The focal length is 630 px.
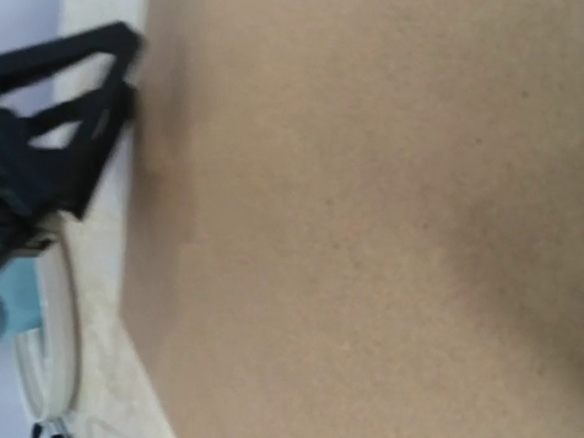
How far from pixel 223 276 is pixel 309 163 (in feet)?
0.26

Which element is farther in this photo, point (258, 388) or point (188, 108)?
point (188, 108)

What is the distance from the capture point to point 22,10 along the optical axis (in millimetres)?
497

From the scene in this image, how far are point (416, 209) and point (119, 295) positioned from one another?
0.26 metres

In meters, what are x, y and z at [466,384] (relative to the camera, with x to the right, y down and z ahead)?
(0.041, 0.038, 0.140)

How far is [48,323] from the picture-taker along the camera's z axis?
0.45m

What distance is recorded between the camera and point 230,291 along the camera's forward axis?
9.80 inches

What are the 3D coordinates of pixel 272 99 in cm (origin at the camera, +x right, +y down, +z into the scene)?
(-0.7, -4.1, 21.5)

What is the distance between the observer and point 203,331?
272 millimetres

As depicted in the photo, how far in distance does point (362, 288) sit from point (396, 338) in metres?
0.02

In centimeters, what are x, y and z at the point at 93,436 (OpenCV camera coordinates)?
(-15.1, 16.5, 44.7)

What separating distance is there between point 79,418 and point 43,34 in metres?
0.33

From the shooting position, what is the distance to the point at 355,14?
0.17 m

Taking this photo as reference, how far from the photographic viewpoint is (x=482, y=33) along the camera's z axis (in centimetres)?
13.4

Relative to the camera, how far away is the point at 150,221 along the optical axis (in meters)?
0.32

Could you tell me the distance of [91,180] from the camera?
0.32m

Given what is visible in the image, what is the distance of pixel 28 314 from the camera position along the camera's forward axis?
1.589 ft

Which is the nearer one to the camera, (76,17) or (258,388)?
(258,388)

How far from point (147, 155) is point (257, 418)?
0.506 feet

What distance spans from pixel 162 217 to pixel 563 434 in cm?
22.9

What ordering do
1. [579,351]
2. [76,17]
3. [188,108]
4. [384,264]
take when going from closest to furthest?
1. [579,351]
2. [384,264]
3. [188,108]
4. [76,17]

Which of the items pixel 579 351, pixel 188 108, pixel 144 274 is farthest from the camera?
pixel 144 274

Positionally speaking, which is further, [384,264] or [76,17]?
[76,17]
